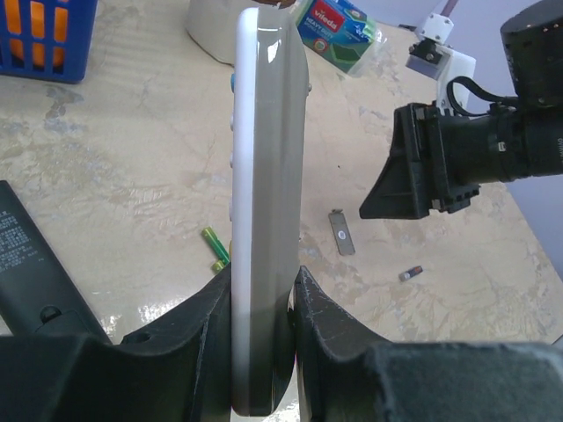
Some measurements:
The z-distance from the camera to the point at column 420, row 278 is 46.4 cm.
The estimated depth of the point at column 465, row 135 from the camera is 28.3 cm.
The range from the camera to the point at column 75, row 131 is 32.7 cm.
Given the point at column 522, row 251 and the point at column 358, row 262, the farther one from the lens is the point at column 522, row 251.
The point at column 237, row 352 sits 9.9 cm from the camera.
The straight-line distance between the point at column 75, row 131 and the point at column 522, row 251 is 71.6 cm.
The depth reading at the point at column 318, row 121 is 50.3 cm.
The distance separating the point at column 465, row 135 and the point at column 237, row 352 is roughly 26.7 cm.
